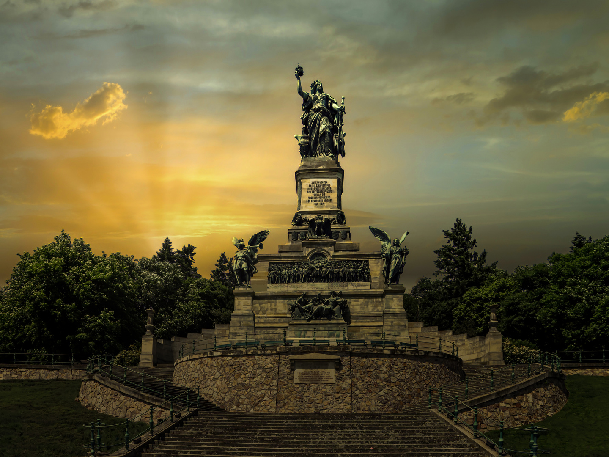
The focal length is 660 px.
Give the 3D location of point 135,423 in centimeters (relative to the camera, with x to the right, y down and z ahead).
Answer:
(-763, 879, 2941)

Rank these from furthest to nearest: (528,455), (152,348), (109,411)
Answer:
(152,348)
(109,411)
(528,455)

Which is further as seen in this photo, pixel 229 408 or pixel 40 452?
pixel 229 408

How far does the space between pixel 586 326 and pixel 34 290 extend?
37106mm

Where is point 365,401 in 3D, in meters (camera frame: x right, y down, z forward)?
(2.97, 8.47, 32.17)

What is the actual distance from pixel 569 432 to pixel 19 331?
34686 millimetres

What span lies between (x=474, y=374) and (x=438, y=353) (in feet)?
15.3

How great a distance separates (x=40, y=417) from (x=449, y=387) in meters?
20.2

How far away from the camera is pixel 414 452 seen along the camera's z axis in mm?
25435

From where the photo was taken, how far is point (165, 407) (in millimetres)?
30290

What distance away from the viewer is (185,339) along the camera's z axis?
157ft

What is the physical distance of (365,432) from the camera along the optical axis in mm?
27428

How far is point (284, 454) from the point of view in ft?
82.9

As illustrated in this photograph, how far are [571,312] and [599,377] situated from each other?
5.56 meters

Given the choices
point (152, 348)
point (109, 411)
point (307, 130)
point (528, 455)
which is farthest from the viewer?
point (307, 130)

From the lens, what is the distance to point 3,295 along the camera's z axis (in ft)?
167

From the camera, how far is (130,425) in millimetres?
29116

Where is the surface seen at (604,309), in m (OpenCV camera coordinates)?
(19.14, 5.16, 42.01)

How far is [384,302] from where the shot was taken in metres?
46.3

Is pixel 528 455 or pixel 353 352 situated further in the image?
pixel 353 352

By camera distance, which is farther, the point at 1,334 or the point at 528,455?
the point at 1,334

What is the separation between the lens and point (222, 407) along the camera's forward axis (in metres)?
32.9

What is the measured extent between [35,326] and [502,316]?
34920 millimetres
